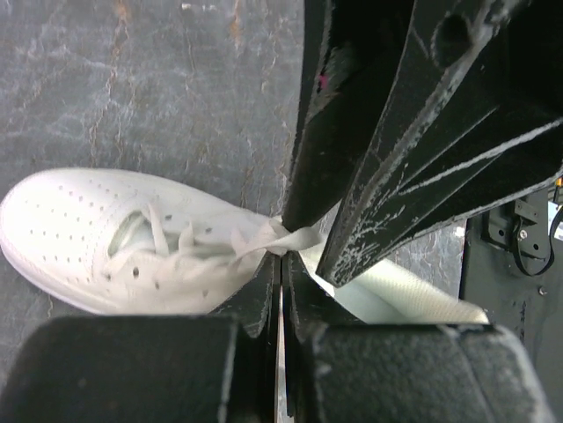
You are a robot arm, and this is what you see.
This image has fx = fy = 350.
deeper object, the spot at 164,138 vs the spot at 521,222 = spot at 521,222
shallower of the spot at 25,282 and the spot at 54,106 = spot at 25,282
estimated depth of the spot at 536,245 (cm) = 33
